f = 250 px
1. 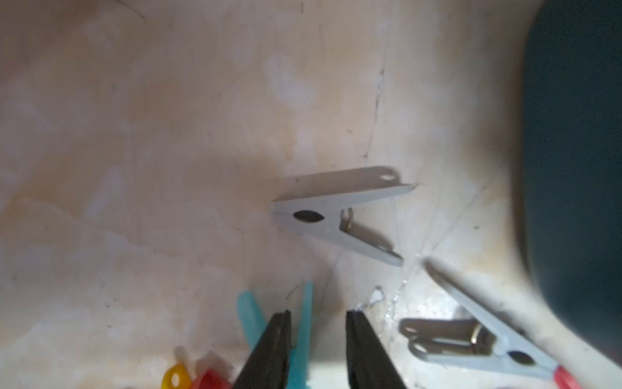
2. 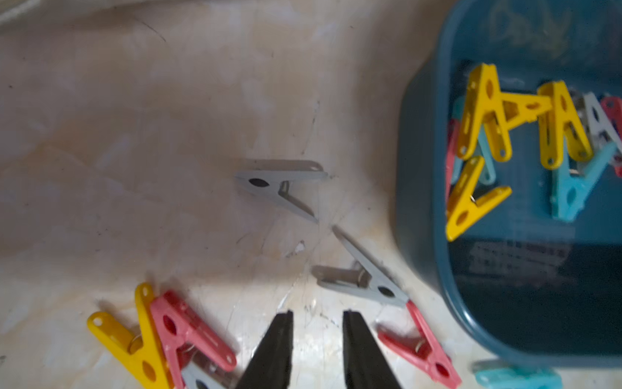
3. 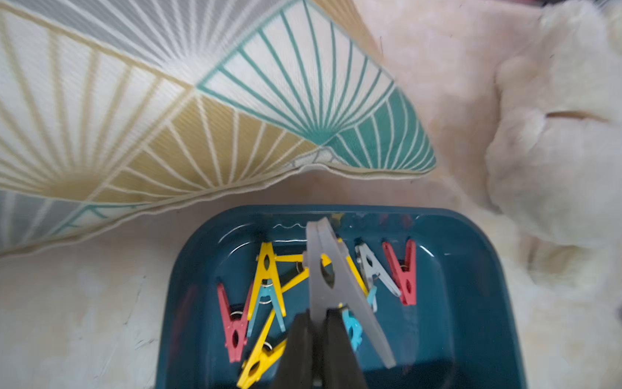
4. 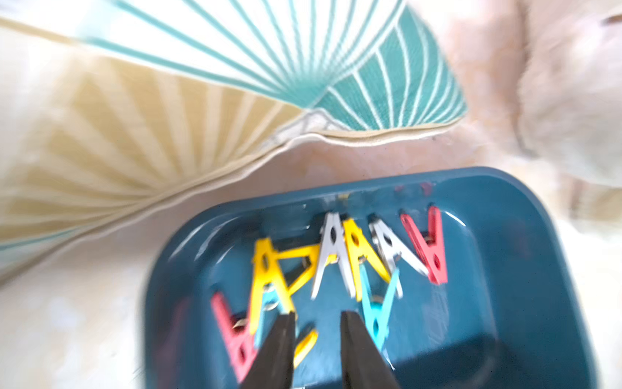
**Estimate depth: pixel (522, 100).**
0.200 m.

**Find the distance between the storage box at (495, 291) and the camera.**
0.207 m.

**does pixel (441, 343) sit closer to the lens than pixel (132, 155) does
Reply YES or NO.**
NO.

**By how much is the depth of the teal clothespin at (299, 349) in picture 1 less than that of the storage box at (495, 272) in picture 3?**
0.096 m.

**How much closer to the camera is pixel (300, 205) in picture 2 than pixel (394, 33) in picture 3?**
0.171 m.

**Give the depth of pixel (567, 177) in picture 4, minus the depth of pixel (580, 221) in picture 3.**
0.047 m.

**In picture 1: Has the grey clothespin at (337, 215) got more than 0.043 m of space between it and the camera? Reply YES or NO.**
YES.

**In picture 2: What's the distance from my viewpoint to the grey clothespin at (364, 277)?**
0.155 m.

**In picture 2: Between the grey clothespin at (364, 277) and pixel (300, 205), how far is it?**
0.057 m.

